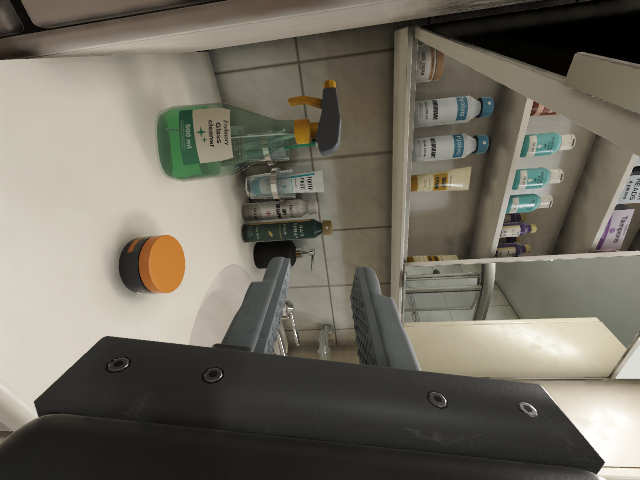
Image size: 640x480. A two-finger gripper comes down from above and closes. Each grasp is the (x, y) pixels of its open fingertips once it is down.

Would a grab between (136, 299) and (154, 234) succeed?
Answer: Yes

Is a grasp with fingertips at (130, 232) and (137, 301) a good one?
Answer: Yes

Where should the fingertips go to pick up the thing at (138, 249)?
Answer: [[144, 229], [146, 301]]

